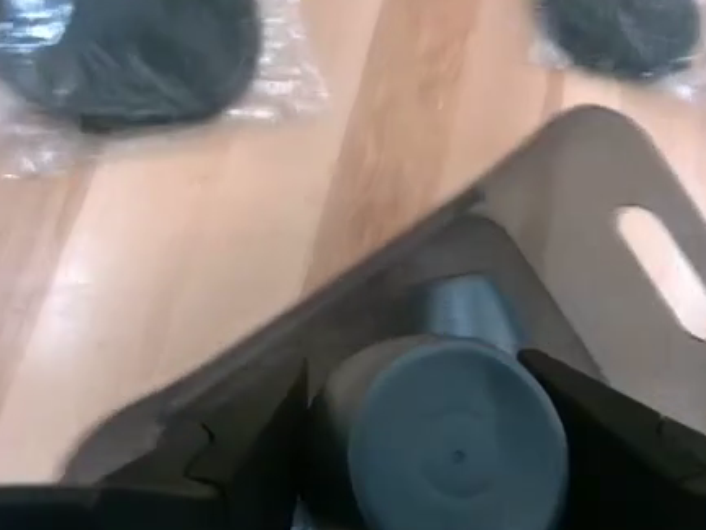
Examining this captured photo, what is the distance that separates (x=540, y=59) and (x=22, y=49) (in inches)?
8.92

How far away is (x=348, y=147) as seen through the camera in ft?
0.756

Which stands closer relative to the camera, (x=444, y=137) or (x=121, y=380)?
(x=121, y=380)

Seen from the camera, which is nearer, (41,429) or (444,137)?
(41,429)

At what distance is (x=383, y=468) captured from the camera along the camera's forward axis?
0.064 m

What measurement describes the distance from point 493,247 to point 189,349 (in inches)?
5.40

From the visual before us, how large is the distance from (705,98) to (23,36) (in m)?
0.329

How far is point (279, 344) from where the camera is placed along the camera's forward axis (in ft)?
0.678

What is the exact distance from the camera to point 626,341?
0.248 meters

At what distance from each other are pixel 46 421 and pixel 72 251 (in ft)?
0.197

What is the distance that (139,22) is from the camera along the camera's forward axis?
0.654ft

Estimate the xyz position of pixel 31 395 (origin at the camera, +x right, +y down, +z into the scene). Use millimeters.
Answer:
(-110, 45, 182)

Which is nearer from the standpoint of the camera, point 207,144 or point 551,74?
point 207,144

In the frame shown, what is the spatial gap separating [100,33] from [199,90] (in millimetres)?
38

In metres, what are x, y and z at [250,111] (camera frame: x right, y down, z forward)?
(-0.042, -0.064, 0.222)

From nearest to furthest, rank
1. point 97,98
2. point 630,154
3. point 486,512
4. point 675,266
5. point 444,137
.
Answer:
point 486,512, point 630,154, point 97,98, point 444,137, point 675,266

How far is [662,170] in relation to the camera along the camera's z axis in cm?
16.8

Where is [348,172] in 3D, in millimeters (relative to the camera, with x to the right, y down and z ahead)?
(-2, -40, 228)

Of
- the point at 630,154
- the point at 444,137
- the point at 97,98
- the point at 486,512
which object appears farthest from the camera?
the point at 444,137

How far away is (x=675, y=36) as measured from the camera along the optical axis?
0.921 ft

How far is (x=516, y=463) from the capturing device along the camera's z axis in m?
0.067

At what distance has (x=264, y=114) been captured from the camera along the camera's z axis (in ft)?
0.733

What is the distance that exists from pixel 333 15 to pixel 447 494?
0.227 m
